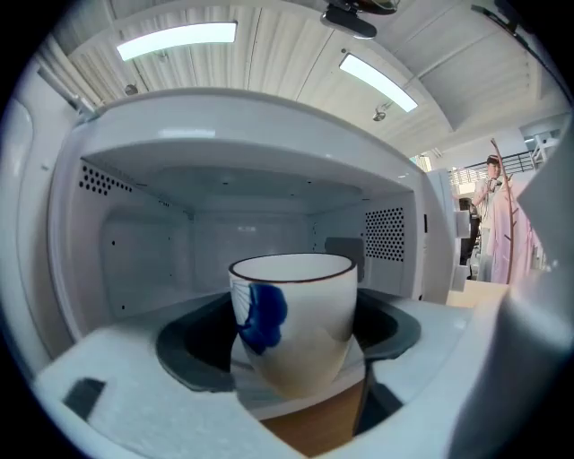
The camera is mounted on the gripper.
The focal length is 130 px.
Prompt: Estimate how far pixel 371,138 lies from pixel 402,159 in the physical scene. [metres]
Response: ~0.056 metres.

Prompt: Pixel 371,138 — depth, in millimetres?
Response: ~97 millimetres.

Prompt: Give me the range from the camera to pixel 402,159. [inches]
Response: ~4.6 inches.

